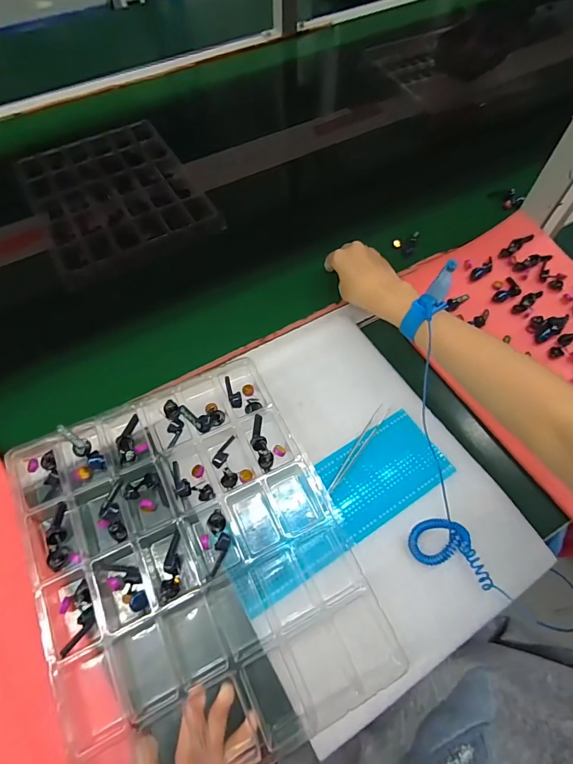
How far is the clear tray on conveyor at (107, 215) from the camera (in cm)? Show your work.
Opposite edges: (51, 258), (204, 192)
Physical size ≈ 25.7 cm
Apparent size = √((204 - 51)² + (258 - 192)²) = 167 px
Focal length ≈ 400 px
Depth = focal length × physical size / apparent size = 400 × 25.7 / 167 = 61.6 cm
